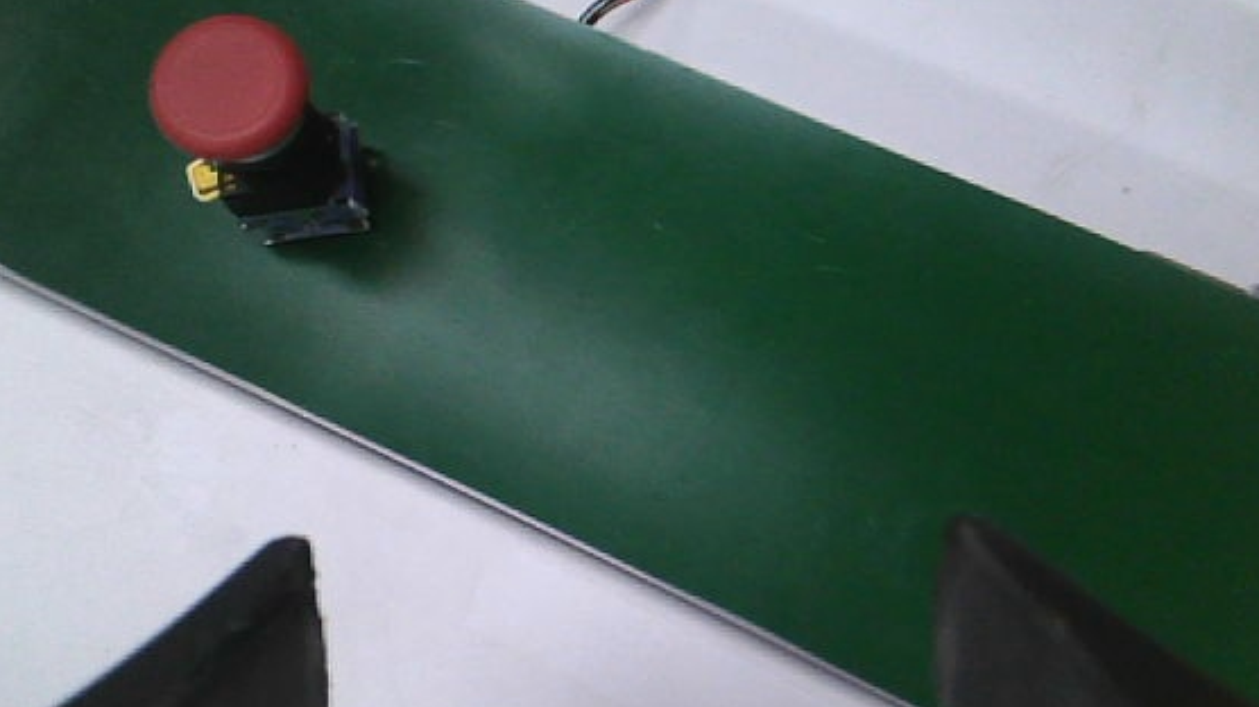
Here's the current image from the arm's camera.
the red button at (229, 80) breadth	1.5 in
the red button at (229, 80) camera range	10.8 in
